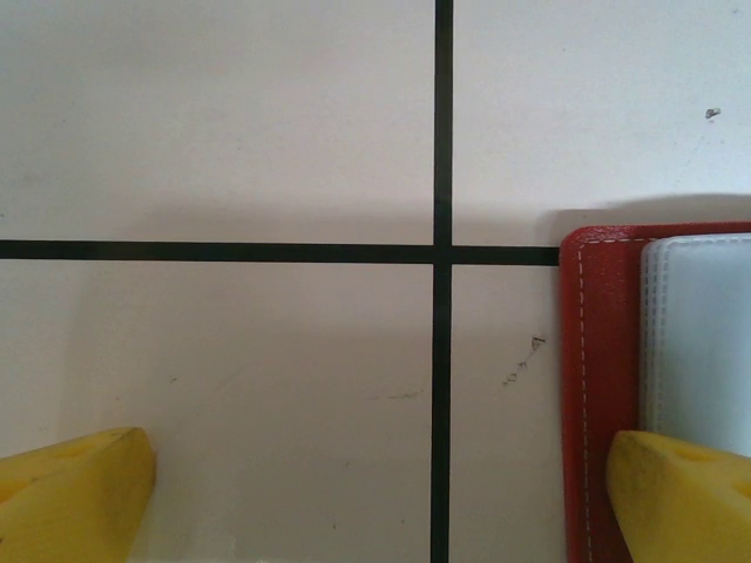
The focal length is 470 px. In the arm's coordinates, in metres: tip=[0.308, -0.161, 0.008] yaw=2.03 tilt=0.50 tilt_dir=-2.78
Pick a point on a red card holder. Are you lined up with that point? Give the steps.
Red card holder: pixel (601, 257)
Going straight down, the gripper lands at: (379, 449)
Offset right in the picture ≈ 0.045 m
Offset up in the picture ≈ 0.040 m
Picture right, in the arm's axes = (cos(yaw), sin(yaw)) = (cos(2.03), sin(2.03)) = (-0.443, 0.896)
Picture up, in the arm's axes = (-sin(yaw), cos(yaw)) = (-0.896, -0.443)
Move = offset right × picture right + offset up × picture up = 0.045 × (-0.443, 0.896) + 0.040 × (-0.896, -0.443) = (-0.056, 0.023) m
New position = tip + move = (0.308, -0.161) + (-0.056, 0.023) = (0.252, -0.138) m
Length of the move = √((-0.056)² + 0.023²) = 0.061 m
Lined up (within 0.02 m)? 0.061 ≥ 0.02, so no
